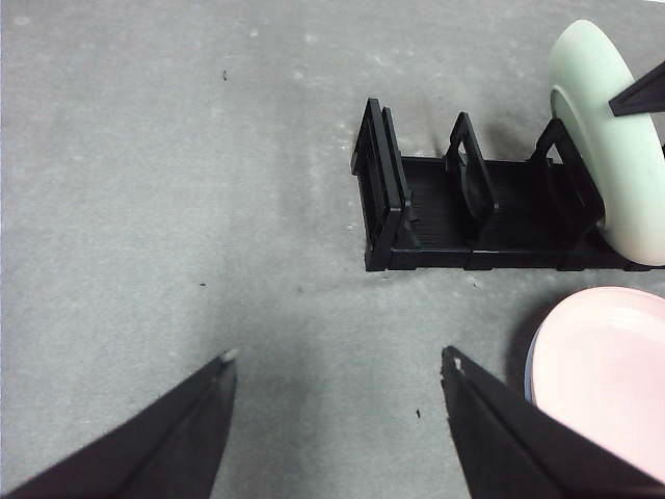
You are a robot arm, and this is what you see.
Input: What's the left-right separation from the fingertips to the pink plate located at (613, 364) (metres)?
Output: right 0.21 m
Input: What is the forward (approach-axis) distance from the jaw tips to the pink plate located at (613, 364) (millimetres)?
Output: 202 mm
